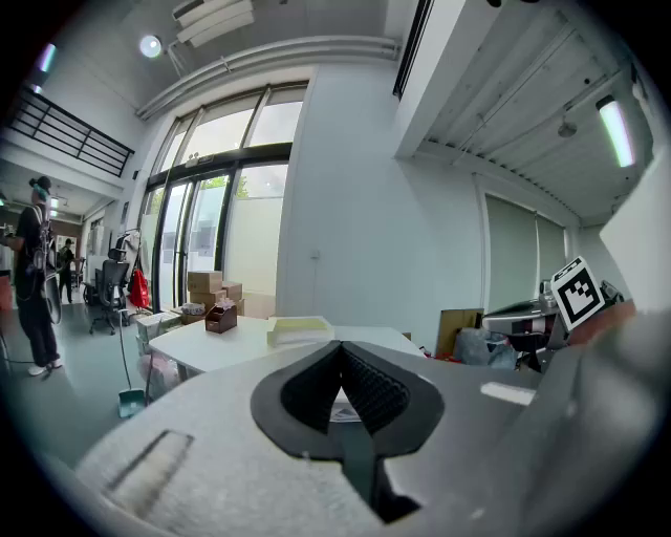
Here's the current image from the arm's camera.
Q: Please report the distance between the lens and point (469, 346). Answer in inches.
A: Approx. 46.0 inches.
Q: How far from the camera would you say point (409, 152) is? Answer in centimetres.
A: Approx. 142.9 centimetres.
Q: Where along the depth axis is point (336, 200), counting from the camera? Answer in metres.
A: Approx. 1.520 metres.
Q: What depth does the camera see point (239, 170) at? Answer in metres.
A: Approx. 1.888 metres.
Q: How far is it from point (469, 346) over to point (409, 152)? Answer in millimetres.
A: Approx. 2098 millimetres.
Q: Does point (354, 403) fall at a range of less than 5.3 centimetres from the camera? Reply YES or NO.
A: NO.
